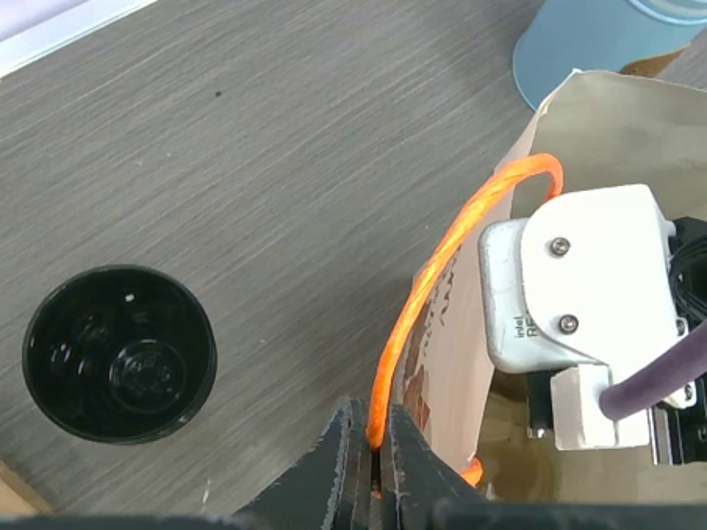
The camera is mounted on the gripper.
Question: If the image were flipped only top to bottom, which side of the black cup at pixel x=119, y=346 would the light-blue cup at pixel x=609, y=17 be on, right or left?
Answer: right

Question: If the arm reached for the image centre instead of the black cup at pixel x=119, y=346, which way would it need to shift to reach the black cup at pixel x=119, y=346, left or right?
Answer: left

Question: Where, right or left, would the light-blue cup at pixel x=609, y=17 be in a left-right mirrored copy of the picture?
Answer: left

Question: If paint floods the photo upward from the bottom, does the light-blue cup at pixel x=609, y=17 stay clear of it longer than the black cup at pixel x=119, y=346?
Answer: yes

